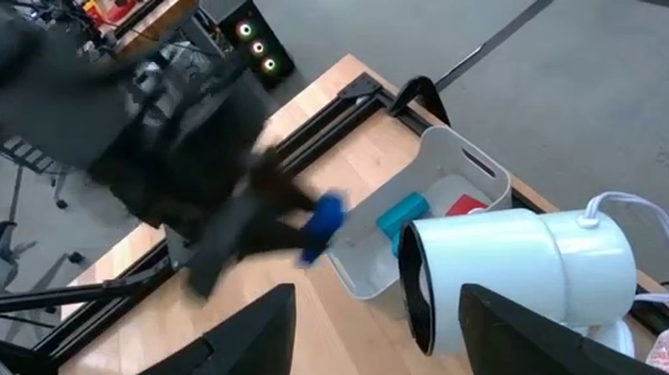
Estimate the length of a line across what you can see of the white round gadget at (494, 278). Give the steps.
Real size ≈ 16.5 cm
Opposite edges: (404, 290), (633, 261)
Size in pixels = √((633 - 404)² + (290 - 261)²) = 231 px
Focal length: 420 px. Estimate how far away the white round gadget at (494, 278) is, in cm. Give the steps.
Distance = focal length × real size / size in pixels = 420 × 16.5 / 231 = 30.0 cm
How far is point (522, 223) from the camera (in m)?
0.31
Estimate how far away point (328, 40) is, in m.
2.63
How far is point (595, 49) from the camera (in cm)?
162.6
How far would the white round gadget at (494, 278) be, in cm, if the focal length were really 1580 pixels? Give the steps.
Distance = focal length × real size / size in pixels = 1580 × 16.5 / 231 = 112.9 cm
